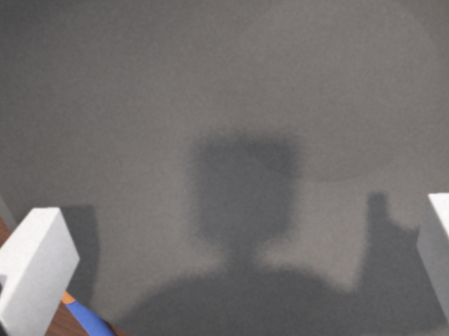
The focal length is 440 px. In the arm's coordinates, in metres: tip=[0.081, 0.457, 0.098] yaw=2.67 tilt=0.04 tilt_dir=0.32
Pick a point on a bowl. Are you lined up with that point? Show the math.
Bowl: at (278, 98)
Spot straight below the gripper: (254, 129)
Gap right in the image ≈ 0.009 m
Gap up in the image ≈ 0.013 m
Image right, in the arm's axes = (cos(yaw), sin(yaw)) = (cos(2.67), sin(2.67)) = (-0.891, 0.454)
Image up, in the arm's axes = (-sin(yaw), cos(yaw)) = (-0.454, -0.891)
Move = gap right × image right + gap up × image up = 0.009 × (-0.891, 0.454) + 0.013 × (-0.454, -0.891) = (-0.014, -0.007) m
Target = tip + move = (0.081, 0.457) + (-0.014, -0.007) = (0.067, 0.450) m
Distance to move = √((-0.014)² + (-0.007)²) = 0.016 m
Lined up (within 0.02 m)? 0.016 < 0.02, so yes
